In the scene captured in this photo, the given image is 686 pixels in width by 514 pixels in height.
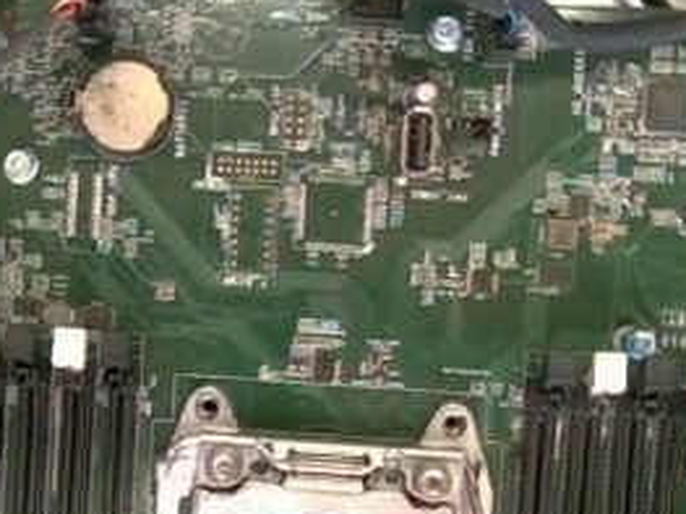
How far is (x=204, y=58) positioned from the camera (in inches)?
9.34

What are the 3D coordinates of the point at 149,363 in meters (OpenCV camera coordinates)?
(-0.044, 0.024, 0.233)

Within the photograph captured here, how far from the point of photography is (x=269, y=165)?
23.7 centimetres

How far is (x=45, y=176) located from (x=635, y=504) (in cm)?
15.2

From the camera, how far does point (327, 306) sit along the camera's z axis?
0.236 meters

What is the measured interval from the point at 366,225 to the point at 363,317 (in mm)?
21

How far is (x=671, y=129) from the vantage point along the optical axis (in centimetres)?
24.2

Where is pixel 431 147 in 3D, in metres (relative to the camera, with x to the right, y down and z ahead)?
(0.019, -0.023, 0.227)

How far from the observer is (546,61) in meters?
0.242

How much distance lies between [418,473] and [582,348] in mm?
47

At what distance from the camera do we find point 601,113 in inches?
9.52

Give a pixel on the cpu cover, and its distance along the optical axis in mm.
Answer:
(324, 476), 228 mm

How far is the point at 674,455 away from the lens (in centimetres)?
23.3

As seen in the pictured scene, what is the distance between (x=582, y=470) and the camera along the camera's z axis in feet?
0.770

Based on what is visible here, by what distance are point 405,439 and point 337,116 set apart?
7.5 centimetres
